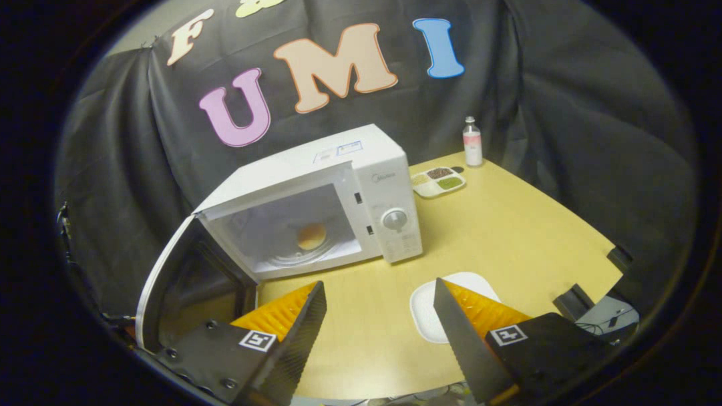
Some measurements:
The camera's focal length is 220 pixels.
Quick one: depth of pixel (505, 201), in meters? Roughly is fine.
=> roughly 0.46 m
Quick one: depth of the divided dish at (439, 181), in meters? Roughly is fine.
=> roughly 0.63 m
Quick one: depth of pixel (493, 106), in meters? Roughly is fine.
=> roughly 0.65 m
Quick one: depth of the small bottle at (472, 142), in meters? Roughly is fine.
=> roughly 0.59 m
